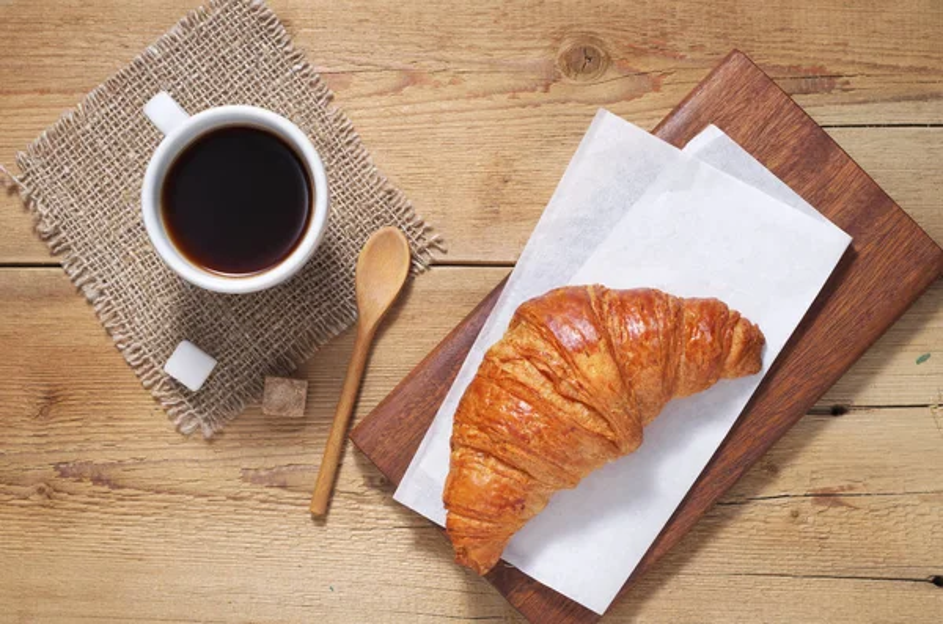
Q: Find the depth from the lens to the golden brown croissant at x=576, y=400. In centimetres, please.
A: 52.8
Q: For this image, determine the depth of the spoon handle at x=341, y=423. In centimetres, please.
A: 59.2
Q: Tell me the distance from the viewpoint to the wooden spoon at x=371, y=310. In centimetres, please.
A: 59.1
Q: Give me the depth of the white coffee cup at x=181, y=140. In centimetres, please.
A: 54.4
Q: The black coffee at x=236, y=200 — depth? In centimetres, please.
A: 56.0
